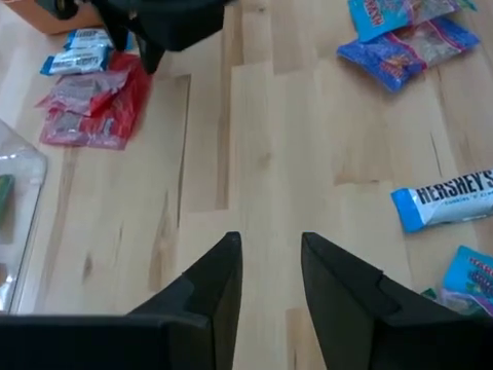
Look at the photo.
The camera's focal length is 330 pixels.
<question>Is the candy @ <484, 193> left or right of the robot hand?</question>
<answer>Right.</answer>
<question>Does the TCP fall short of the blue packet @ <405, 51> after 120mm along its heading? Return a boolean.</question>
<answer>True</answer>
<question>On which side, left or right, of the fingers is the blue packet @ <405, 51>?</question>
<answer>Right.</answer>
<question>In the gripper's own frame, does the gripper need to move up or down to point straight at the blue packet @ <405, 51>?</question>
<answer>Up.</answer>
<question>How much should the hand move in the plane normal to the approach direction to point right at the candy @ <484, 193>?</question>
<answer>15.4cm right, then 2.5cm down.</answer>
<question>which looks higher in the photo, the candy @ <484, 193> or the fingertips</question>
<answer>The candy @ <484, 193>.</answer>
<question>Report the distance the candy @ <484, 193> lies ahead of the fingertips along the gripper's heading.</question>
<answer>Roughly 11.3cm.</answer>
